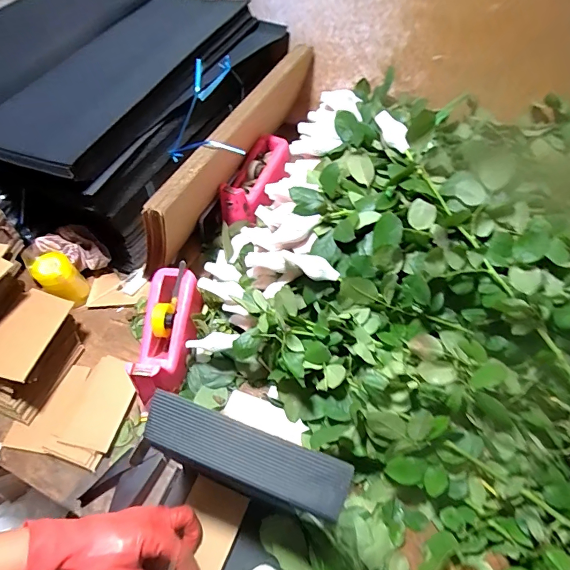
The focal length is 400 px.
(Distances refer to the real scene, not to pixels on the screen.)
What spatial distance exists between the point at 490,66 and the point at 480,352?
550mm

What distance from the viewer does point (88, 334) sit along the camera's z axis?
71.3 cm

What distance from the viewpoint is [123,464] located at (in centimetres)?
55.6

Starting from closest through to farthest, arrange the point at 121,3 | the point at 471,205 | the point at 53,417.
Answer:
the point at 471,205
the point at 53,417
the point at 121,3

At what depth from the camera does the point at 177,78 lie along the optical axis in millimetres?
715

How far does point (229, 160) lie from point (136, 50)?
32.6cm

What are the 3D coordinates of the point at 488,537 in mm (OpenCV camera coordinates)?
(246, 305, 477)

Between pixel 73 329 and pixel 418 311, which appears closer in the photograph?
pixel 418 311

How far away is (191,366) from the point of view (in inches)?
25.27

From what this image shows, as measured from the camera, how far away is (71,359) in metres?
0.67

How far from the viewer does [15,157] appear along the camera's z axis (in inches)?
25.16

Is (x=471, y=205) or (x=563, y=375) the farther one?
(x=471, y=205)

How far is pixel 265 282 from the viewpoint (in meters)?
0.71

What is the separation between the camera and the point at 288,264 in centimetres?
61.6

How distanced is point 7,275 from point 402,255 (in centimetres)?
60.6

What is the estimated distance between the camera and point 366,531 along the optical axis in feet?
1.65

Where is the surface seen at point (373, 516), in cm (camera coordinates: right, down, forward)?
(11.5, 30.0, 51.3)

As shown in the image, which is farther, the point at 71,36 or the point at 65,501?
the point at 71,36

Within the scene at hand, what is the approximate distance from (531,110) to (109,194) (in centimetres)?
76.4

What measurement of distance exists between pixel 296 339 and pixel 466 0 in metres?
0.65

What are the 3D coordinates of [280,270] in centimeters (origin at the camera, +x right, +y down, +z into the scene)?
(-0.7, -2.3, 63.0)

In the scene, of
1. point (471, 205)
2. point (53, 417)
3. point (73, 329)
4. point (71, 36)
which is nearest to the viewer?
point (471, 205)

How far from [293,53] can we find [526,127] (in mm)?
453
